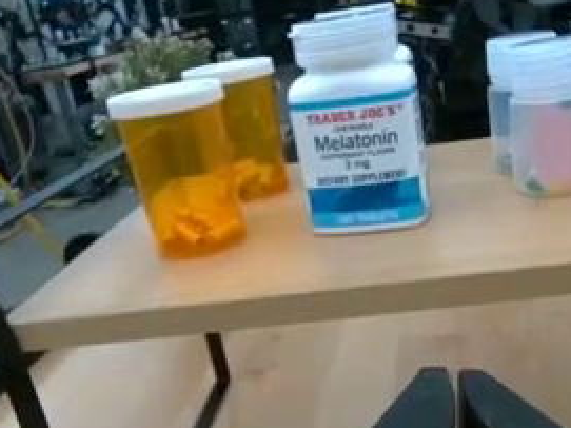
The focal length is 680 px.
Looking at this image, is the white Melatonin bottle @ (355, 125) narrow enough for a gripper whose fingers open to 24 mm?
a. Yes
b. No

b

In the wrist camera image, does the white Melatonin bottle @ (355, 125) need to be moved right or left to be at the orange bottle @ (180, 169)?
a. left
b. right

a

